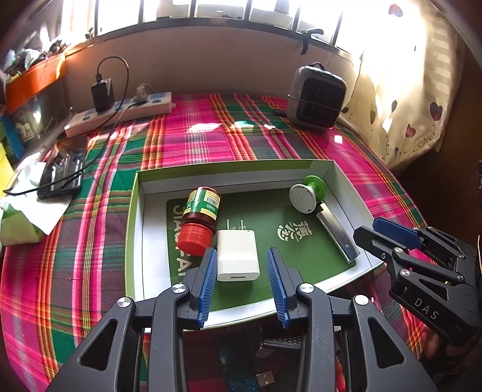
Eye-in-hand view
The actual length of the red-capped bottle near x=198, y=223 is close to 6.0 cm.
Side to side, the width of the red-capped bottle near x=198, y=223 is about 2.8 cm.
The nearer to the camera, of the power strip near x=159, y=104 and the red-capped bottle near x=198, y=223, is the red-capped bottle.
